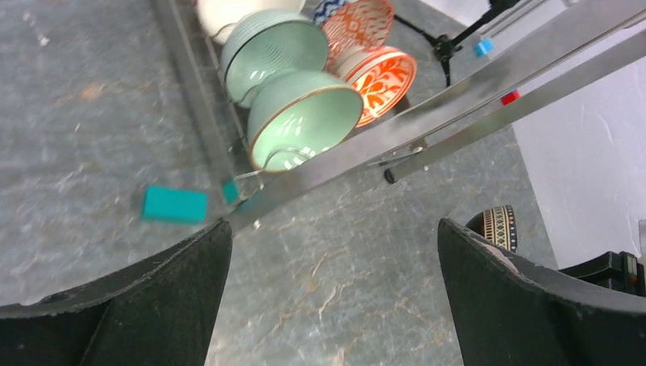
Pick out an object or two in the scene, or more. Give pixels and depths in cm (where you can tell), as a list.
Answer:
- zigzag-patterned bowl [353,18]: 39.6 cm
- red-and-white floral bowl [382,76]: 40.7 cm
- white bowl [247,1]

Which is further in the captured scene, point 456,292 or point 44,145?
point 44,145

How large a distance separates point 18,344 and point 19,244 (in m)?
0.284

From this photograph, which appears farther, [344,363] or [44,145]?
[344,363]

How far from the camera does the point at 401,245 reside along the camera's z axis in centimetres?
49.1

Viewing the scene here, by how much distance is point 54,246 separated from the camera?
11.04 inches

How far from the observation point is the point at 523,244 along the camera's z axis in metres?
0.685

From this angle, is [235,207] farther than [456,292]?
Yes

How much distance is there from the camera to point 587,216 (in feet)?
2.385

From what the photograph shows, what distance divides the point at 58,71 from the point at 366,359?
1.373 feet

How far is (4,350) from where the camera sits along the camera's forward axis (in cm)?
5.1

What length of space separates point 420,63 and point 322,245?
444 mm

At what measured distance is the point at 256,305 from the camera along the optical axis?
352 mm

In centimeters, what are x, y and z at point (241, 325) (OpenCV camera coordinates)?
(-7.6, 13.4, 33.7)

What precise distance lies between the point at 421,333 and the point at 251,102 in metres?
0.356

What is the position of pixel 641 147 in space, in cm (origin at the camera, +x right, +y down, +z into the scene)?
(62.0, -6.9, 66.3)

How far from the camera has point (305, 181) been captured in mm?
258

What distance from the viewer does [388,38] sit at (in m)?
0.646
